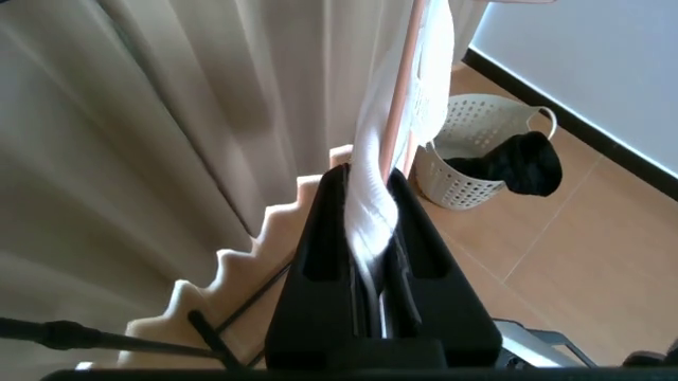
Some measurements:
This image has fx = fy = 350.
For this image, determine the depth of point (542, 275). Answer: Approx. 130.1 cm
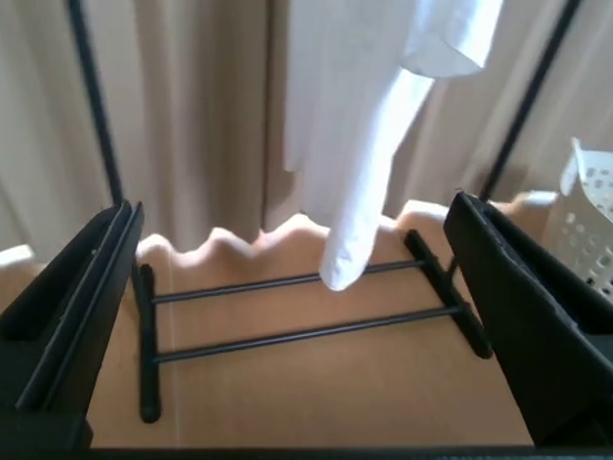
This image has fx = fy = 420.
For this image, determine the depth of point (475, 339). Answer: Approx. 103.0 cm
